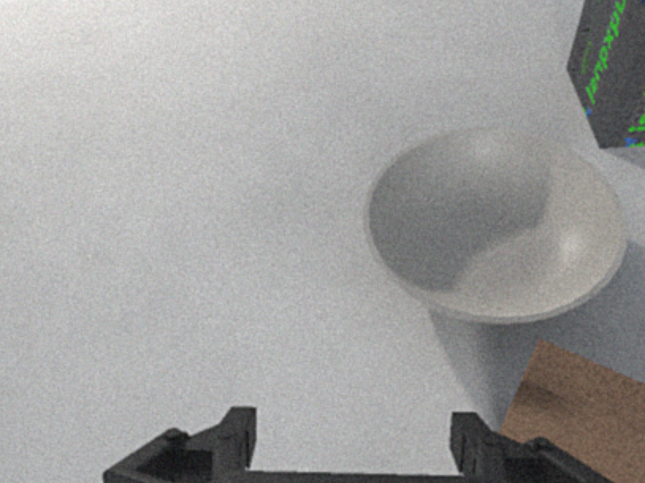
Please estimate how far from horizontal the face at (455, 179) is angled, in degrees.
about 40°

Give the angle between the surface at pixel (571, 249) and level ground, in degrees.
about 39°

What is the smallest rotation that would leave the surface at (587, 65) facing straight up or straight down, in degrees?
about 90°

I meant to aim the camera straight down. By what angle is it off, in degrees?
about 38°

